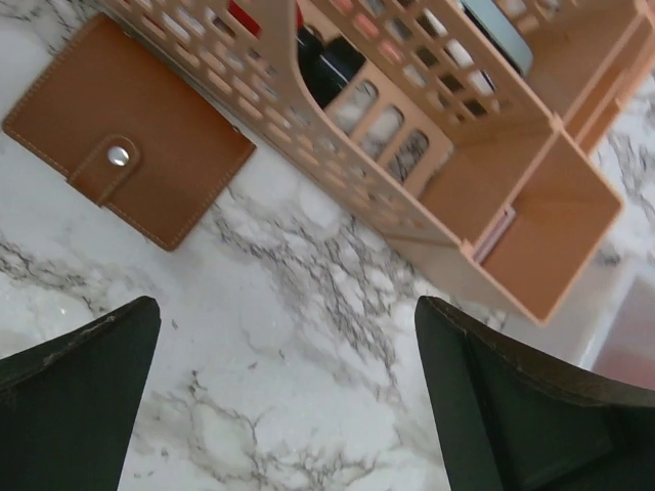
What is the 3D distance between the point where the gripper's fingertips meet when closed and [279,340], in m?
0.14

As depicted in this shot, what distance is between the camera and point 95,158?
22.1 centimetres

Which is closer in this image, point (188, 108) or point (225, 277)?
point (188, 108)

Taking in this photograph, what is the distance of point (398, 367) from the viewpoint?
31.1 centimetres

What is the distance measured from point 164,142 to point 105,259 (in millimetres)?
75

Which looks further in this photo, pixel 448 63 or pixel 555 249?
pixel 555 249

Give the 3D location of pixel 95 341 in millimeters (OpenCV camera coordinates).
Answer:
(-54, 22, 100)

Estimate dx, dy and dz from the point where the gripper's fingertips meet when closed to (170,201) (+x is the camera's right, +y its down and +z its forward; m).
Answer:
(-0.071, -0.044, 0.086)

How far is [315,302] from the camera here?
0.29 meters

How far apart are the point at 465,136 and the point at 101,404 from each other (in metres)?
0.26

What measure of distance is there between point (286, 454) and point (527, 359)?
24.1cm

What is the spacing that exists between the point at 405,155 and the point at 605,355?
17.2cm

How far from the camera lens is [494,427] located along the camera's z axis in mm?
90

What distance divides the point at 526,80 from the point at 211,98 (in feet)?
0.62

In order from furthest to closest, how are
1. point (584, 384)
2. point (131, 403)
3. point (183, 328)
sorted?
point (183, 328) > point (131, 403) > point (584, 384)

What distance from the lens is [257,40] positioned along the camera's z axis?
160 mm

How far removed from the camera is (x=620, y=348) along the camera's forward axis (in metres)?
0.28

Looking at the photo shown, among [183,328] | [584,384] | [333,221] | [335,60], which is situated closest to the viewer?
[584,384]

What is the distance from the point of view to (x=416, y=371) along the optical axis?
0.32 m

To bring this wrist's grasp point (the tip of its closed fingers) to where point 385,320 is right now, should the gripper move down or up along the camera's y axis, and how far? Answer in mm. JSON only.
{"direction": "down", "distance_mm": 31}

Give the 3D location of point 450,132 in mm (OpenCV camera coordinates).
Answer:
(80, -74, 293)

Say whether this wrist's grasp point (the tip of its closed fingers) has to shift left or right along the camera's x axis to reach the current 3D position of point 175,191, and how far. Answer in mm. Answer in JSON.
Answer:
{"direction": "left", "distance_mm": 69}

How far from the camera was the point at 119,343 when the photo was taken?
0.11m

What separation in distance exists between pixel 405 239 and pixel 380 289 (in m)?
0.05

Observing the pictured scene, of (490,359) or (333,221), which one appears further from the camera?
(333,221)

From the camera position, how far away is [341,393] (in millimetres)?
300

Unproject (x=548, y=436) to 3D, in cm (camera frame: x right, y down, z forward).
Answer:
(3.5, 3.1, 7.1)
